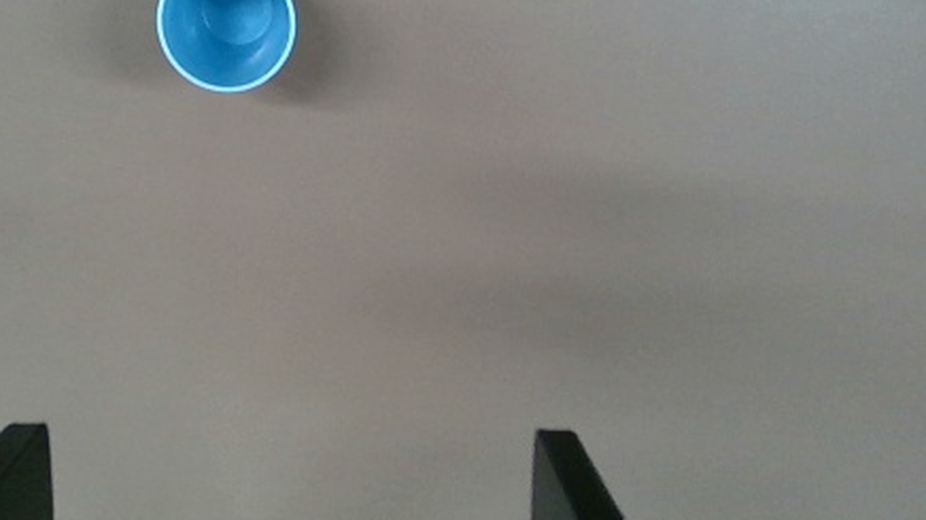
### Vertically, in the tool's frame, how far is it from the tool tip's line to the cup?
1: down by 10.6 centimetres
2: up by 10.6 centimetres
2

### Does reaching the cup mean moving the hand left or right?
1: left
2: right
1

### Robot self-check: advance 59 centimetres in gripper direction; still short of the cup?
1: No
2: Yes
1

